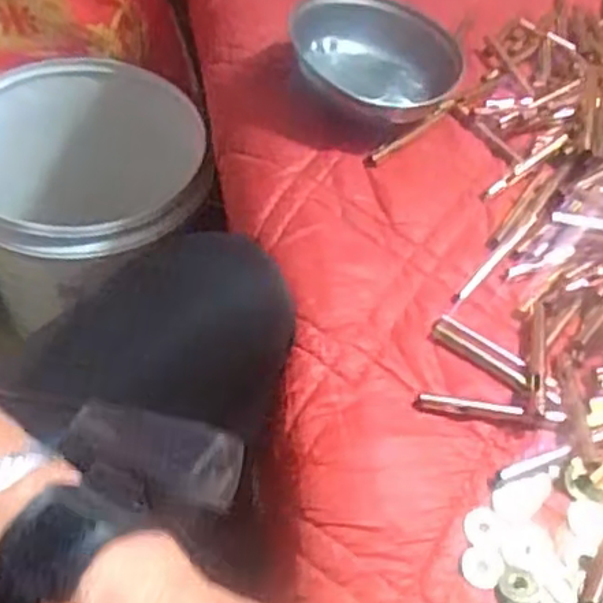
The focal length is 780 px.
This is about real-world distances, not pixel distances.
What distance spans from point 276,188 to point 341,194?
0.048 meters

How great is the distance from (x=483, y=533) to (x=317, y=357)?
0.464ft

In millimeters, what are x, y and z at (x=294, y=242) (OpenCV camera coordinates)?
(-4, -41, 537)

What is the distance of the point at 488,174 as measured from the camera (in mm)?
603

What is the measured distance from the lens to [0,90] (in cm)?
96.4

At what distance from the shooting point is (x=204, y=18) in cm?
83.3

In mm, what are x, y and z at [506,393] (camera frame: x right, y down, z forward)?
(128, 57, 478)

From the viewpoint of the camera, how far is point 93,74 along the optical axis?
95.3cm

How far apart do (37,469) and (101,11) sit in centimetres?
77.6

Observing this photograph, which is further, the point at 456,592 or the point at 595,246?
the point at 595,246

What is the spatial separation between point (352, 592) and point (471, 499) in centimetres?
8.7

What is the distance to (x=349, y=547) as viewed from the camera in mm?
416

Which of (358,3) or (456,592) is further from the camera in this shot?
(358,3)

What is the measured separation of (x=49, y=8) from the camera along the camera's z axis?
91.9cm

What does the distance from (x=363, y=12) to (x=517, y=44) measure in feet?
0.542

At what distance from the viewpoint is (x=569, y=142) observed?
60.7cm

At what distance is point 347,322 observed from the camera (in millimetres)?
500

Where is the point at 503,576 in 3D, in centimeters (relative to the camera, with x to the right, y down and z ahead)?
(10.8, 14.6, 41.0)

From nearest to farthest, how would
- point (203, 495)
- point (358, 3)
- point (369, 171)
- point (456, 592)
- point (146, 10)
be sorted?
1. point (203, 495)
2. point (456, 592)
3. point (369, 171)
4. point (358, 3)
5. point (146, 10)

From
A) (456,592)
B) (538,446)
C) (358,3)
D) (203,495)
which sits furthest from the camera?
(358,3)

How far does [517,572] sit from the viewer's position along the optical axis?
0.411m

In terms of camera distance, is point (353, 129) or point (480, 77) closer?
point (353, 129)

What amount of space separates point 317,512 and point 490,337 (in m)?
0.171
